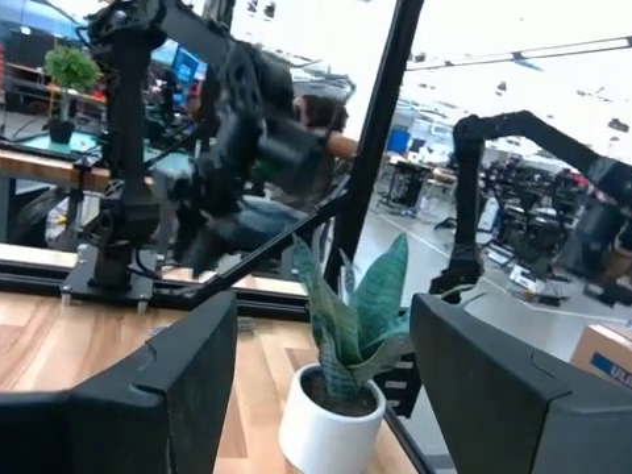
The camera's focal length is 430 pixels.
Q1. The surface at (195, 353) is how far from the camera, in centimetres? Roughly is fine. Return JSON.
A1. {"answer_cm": 7}

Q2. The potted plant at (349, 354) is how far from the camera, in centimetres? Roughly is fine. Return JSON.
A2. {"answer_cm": 40}

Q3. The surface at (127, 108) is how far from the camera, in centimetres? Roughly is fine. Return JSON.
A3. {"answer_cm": 58}

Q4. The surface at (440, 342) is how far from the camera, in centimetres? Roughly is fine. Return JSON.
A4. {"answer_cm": 9}

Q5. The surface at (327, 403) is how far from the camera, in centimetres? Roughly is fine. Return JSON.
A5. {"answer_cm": 44}

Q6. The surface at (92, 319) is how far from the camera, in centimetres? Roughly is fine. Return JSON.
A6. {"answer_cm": 59}

